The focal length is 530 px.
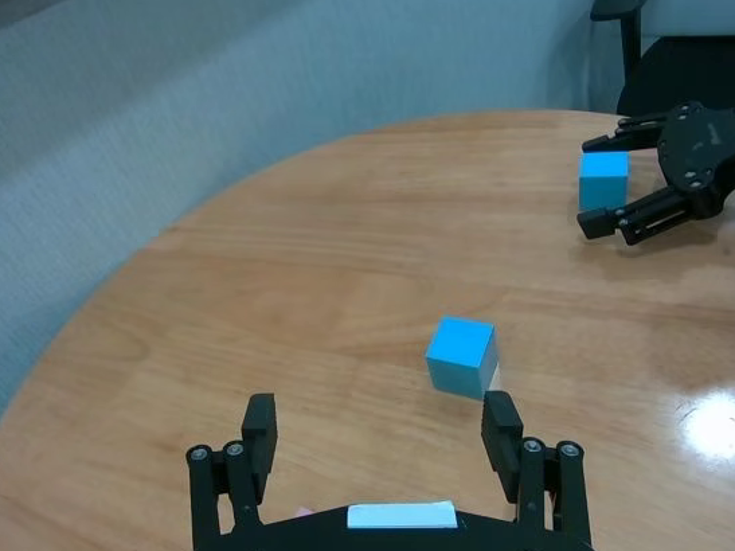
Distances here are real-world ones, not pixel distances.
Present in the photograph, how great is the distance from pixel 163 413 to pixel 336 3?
0.502 metres

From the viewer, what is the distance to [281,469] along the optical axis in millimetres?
293

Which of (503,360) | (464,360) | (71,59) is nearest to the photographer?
(464,360)

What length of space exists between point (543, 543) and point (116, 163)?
0.467 metres

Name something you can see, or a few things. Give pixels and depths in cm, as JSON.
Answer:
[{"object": "dark office chair", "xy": [630, 4], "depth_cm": 100.7}]

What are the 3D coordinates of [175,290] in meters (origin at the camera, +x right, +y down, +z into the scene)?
(-0.162, 0.013, 0.438)

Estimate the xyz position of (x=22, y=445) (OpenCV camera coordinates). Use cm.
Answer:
(-23.8, 11.7, 35.3)

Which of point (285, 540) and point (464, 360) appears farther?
point (464, 360)

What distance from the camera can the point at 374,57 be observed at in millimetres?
688

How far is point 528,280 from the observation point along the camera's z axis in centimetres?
35.0

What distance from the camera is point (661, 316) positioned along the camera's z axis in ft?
0.999

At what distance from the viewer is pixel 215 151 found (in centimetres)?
53.9

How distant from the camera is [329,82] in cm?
63.7

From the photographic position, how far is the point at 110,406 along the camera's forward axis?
360 millimetres

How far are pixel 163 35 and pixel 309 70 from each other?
188 mm

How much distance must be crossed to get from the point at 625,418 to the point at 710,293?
99 mm

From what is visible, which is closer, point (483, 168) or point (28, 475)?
point (28, 475)

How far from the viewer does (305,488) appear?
0.924ft
